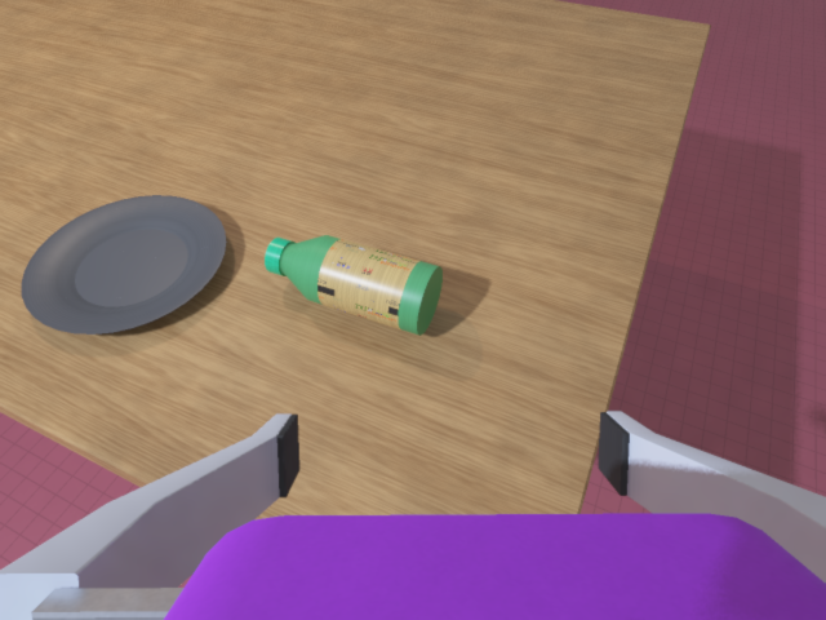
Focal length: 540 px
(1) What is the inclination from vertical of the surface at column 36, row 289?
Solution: 77°
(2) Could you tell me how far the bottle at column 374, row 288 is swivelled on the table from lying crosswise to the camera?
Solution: 22°
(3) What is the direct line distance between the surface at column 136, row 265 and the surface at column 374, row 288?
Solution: 23.1 cm
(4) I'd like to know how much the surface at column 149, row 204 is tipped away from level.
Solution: 13°
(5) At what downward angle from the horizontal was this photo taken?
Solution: 50°
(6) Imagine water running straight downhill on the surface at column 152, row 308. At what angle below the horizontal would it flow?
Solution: 16°
